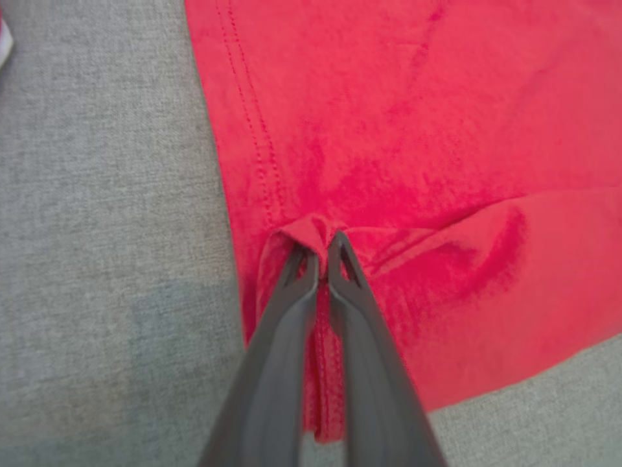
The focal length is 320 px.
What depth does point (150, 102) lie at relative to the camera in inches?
4.29

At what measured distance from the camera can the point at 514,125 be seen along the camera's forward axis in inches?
5.72

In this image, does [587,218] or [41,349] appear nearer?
[41,349]

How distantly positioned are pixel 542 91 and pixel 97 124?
0.197 meters

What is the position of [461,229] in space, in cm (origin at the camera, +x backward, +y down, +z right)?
(-12.2, -0.2, 5.9)

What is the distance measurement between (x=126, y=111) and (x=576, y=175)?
8.03 inches

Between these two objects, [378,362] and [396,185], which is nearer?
[378,362]

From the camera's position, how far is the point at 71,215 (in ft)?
0.322

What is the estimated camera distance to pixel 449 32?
143mm

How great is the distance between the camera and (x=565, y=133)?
0.156m

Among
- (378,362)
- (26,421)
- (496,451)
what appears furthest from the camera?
(496,451)

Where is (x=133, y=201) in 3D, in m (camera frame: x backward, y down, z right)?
(-0.103, -0.011, -0.058)

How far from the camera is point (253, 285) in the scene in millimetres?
105

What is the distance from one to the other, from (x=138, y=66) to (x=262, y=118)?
0.047 meters

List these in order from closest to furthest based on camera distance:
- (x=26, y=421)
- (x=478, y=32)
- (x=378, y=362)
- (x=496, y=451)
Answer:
(x=378, y=362)
(x=26, y=421)
(x=496, y=451)
(x=478, y=32)

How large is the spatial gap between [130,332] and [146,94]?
8.1cm

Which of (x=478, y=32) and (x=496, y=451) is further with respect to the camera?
(x=478, y=32)

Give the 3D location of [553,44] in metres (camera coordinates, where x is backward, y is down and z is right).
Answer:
(-0.158, -0.101, 0.129)

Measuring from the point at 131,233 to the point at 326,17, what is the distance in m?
0.114

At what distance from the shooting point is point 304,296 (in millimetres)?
76

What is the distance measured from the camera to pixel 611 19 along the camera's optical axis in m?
0.176

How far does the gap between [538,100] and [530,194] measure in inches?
1.96

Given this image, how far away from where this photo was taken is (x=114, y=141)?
0.104m
